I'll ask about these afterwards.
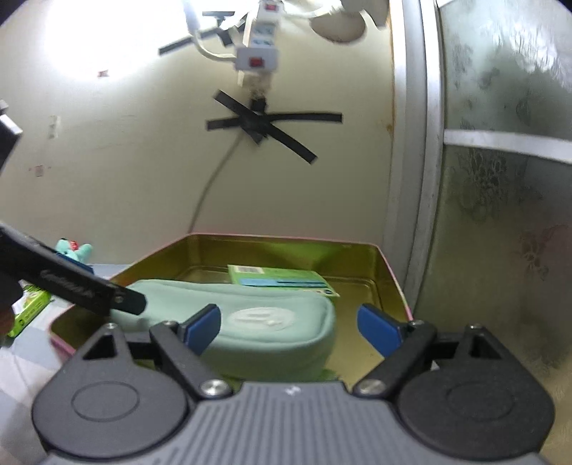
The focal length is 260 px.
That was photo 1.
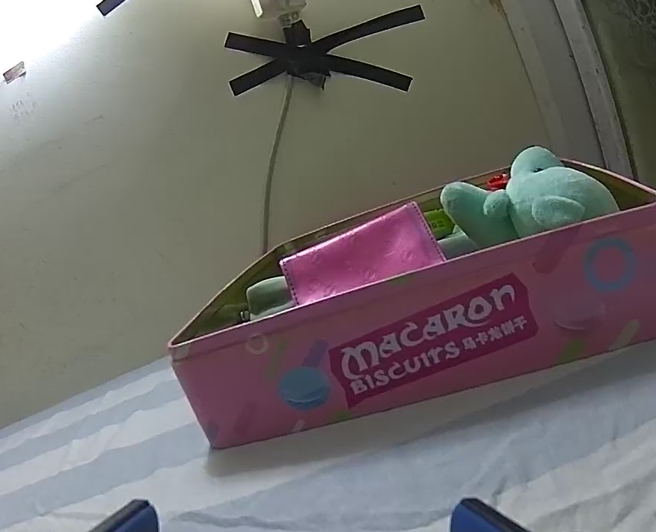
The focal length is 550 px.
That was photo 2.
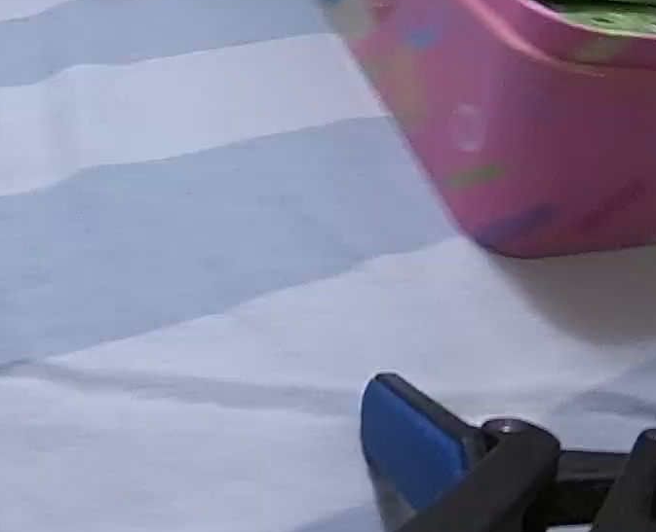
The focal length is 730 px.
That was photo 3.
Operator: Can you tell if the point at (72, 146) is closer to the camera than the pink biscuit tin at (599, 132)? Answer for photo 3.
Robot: No.
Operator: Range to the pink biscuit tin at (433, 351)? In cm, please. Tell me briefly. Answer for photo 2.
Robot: Around 29.3 centimetres.
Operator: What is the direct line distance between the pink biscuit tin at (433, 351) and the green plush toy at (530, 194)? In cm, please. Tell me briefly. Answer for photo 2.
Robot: About 11.3 centimetres apart.
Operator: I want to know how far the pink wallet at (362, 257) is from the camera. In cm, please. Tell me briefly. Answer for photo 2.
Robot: Maybe 36.2 centimetres.
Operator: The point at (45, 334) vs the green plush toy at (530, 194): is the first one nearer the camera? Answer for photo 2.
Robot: No.
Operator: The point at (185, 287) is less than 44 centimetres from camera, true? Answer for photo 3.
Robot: Yes.
